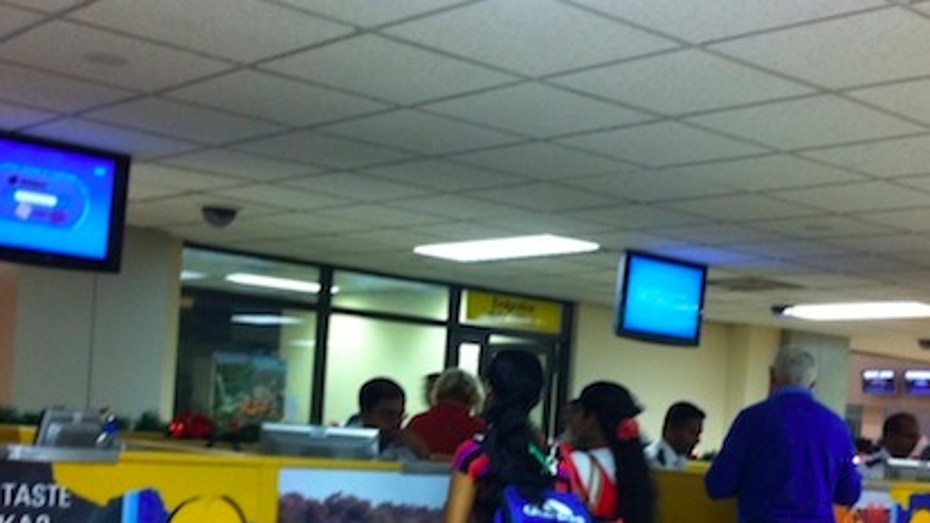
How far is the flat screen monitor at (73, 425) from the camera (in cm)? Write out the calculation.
Edges: (37, 427), (103, 428)
Real span ≈ 16.2 cm
Apparent span = √((103 − 37)² + (428 − 427)²) = 66 px
Focal length ≈ 1260 px
Distance from the camera = focal length × real span ÷ apparent span = 1260 × 16.2 ÷ 66 = 309.3 cm
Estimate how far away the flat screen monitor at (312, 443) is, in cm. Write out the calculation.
Edges: (259, 437), (378, 445)
Real span ≈ 34.2 cm
Apparent span = √((378 − 259)² + (445 − 437)²) = 119 px
Distance from the camera = focal length × real span ÷ apparent span = 1260 × 34.2 ÷ 119 = 362.1 cm
